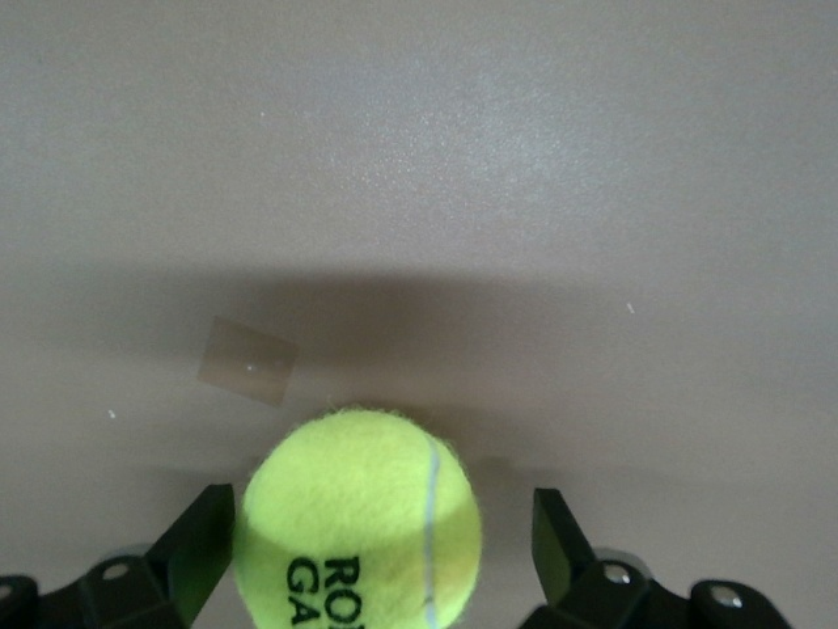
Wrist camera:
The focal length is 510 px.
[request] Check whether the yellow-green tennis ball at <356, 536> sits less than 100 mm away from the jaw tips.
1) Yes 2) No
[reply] 1)
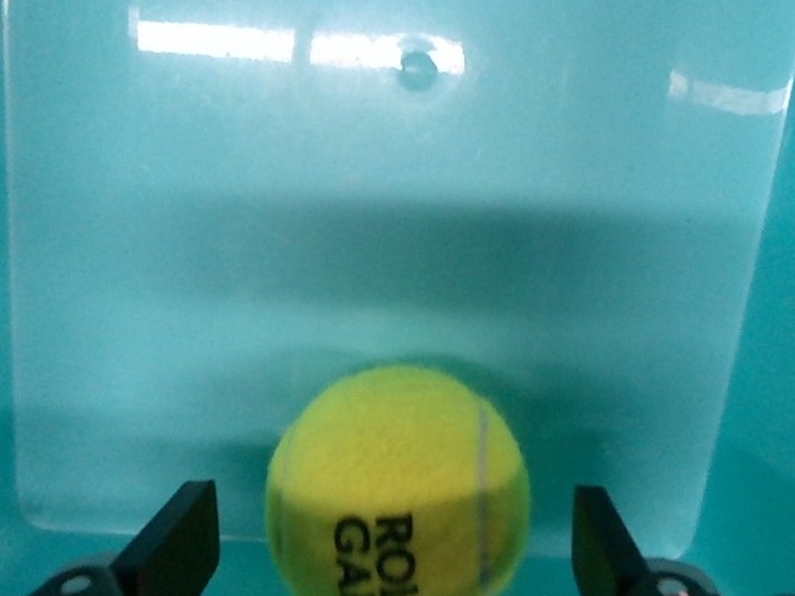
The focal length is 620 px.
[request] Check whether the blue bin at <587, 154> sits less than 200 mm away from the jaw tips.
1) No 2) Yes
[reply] 2)
